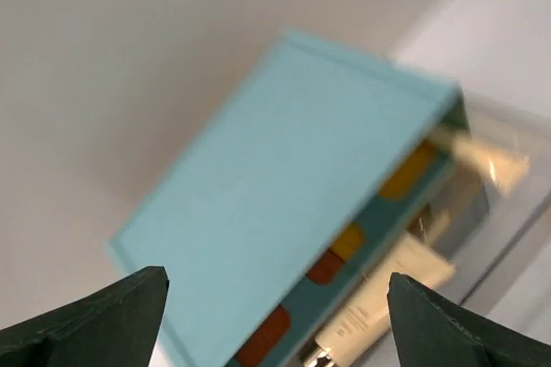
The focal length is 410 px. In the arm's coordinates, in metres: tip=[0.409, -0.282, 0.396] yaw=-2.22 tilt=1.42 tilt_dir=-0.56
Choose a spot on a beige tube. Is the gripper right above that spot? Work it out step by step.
Beige tube: pixel (360, 324)
Where the gripper would land: (397, 365)
Gap right in the picture ≈ -0.038 m
Gap up in the picture ≈ 0.044 m
Picture right, in the arm's axes = (cos(yaw), sin(yaw)) = (cos(-2.22), sin(-2.22)) = (-0.605, -0.797)
Picture up, in the arm's axes = (-sin(yaw), cos(yaw)) = (0.797, -0.605)
Move = gap right · picture right + gap up · picture up = -0.038 · (-0.605, -0.797) + 0.044 · (0.797, -0.605) = (0.058, 0.004) m
New position = tip + move = (0.409, -0.282) + (0.058, 0.004) = (0.467, -0.278) m
Length of the move = √(0.058² + 0.004²) = 0.058 m
Lined up (within 0.02 m)? 0.058 ≥ 0.02, so no
